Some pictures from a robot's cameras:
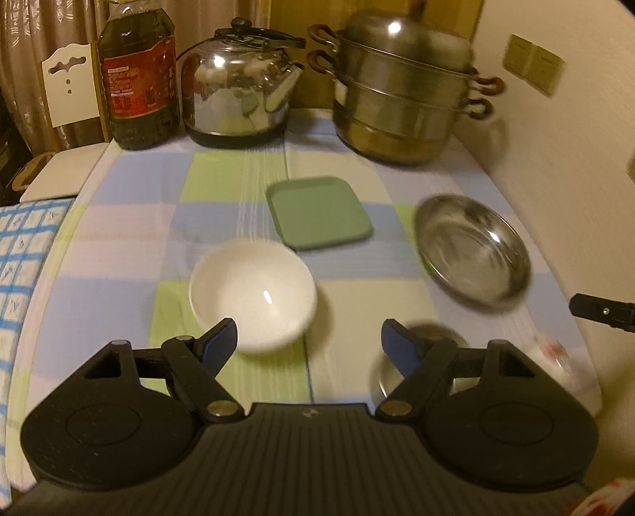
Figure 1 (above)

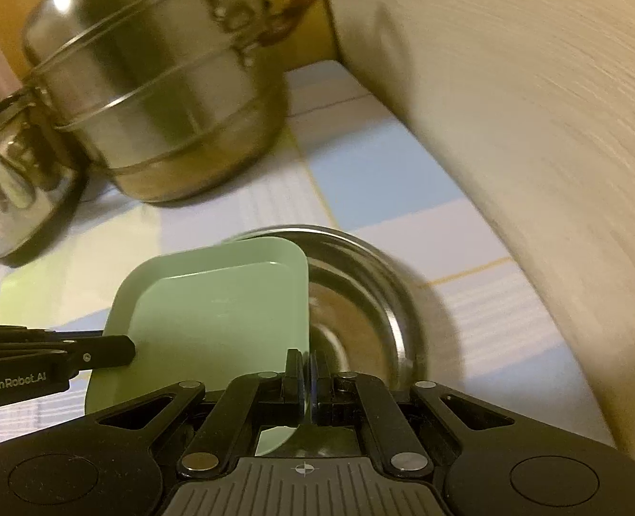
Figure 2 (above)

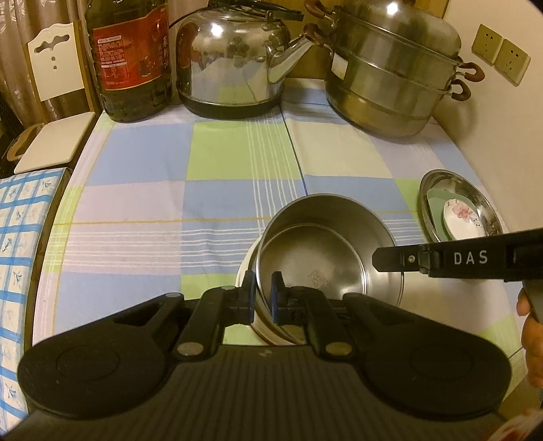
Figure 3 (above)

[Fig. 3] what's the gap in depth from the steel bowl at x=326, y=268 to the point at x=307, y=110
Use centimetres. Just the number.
28.7

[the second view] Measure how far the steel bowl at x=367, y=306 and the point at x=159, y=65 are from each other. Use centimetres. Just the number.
24.9

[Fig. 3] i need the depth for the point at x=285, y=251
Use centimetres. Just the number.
20.4

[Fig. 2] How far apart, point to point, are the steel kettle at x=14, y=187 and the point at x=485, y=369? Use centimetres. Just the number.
52.1

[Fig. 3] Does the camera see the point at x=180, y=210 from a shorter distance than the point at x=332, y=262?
No

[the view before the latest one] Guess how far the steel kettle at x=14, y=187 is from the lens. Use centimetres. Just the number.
32.0

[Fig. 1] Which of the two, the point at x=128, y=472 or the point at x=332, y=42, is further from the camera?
point at x=332, y=42

